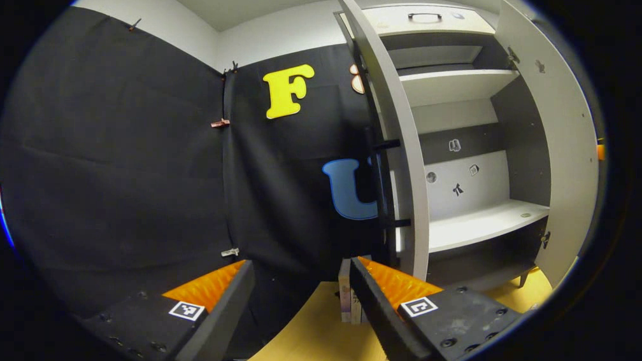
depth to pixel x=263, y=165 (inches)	35.2
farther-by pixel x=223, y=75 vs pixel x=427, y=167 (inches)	10.7
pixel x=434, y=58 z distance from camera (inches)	20.7
